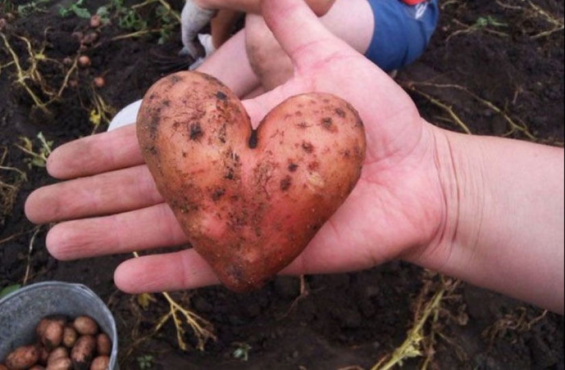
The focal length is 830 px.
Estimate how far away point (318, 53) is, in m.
0.398
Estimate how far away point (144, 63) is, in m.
0.523
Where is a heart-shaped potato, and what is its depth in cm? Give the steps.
Position in the image: (248, 170)
Endpoints: (137, 127), (338, 205)
Size in pixels = √((338 - 137)² + (205 - 127)²) = 216 px
True size ≈ 9.3 cm
Depth = focal length × true size / size in pixels = 830 × 9.3 / 216 = 35.7 cm
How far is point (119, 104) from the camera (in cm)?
51.7
